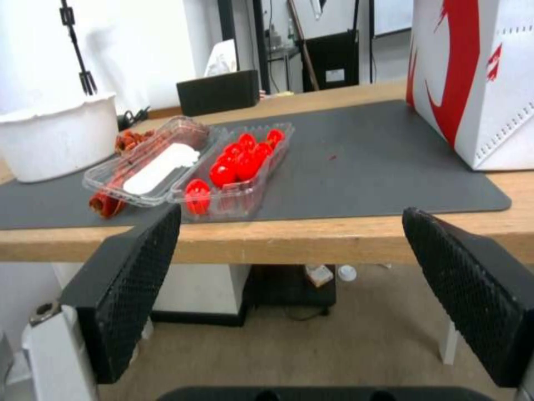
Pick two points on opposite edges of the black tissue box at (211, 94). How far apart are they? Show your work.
Physical span: about 23.6 cm
Edges: (180, 100), (258, 86)
Span in pixels = sqrt((258 - 180)^2 + (100 - 86)^2) = 79 px
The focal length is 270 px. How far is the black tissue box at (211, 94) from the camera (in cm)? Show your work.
Depth = focal length * physical span / span in pixels = 270 * 23.6 / 79 = 80.7 cm
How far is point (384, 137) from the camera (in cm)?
39.3
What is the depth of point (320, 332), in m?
1.141
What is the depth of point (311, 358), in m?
1.056
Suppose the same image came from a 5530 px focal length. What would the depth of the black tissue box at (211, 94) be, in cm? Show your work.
Depth = focal length * physical span / span in pixels = 5530 * 23.6 / 79 = 1652.0 cm
